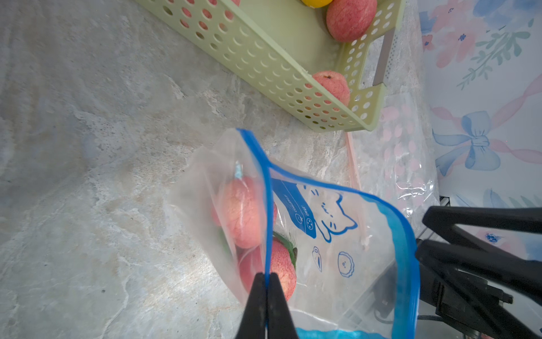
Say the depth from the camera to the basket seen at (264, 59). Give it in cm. Approximately 18 cm
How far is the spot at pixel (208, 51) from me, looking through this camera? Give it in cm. Approximately 20 cm
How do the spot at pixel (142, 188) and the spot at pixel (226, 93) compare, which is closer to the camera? The spot at pixel (142, 188)
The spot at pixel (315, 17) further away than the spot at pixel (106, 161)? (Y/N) Y
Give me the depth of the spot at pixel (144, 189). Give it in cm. Approximately 18 cm
